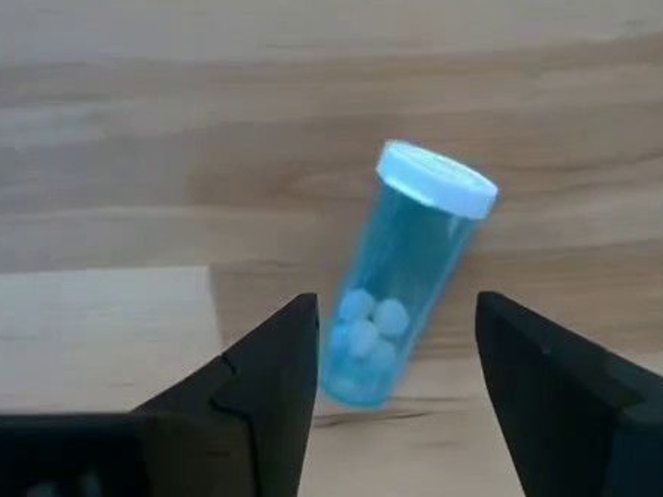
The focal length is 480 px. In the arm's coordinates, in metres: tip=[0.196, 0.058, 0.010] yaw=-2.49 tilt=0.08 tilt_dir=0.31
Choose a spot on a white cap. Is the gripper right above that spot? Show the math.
White cap: pixel (420, 173)
Going straight down, the gripper lands at: (405, 284)
Error right in the image ≈ 0.002 m
Error up in the image ≈ 0.030 m
Image right, in the arm's axes = (cos(yaw), sin(yaw)) = (cos(-2.49), sin(-2.49)) = (-0.795, -0.606)
Image up, in the arm's axes = (-sin(yaw), cos(yaw)) = (0.606, -0.795)
Move = error right × image right + error up × image up = 0.002 × (-0.795, -0.606) + 0.030 × (0.606, -0.795) = (0.017, -0.025) m
Goal = tip + move = (0.196, 0.058) + (0.017, -0.025) = (0.213, 0.033) m
Distance to move = √(0.017² + (-0.025)²) = 0.030 m
Lined up (within 0.02 m)? 0.030 ≥ 0.02, so no
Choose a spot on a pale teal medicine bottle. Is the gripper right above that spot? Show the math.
Pale teal medicine bottle: pixel (433, 199)
Going straight down, the gripper lands at: (405, 284)
Error right in the image ≈ 0.005 m
Error up in the image ≈ 0.025 m
Image right, in the arm's axes = (cos(yaw), sin(yaw)) = (cos(-2.49), sin(-2.49)) = (-0.795, -0.606)
Image up, in the arm's axes = (-sin(yaw), cos(yaw)) = (0.606, -0.795)
Move = error right × image right + error up × image up = 0.005 × (-0.795, -0.606) + 0.025 × (0.606, -0.795) = (0.011, -0.023) m
Goal = tip + move = (0.196, 0.058) + (0.011, -0.023) = (0.207, 0.035) m
Distance to move = √(0.011² + (-0.023)²) = 0.025 m
Lined up (within 0.02 m)? 0.025 ≥ 0.02, so no
